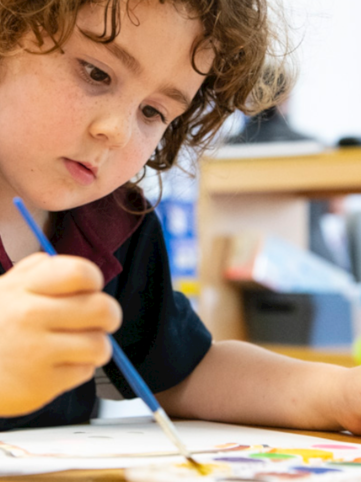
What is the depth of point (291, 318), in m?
1.748
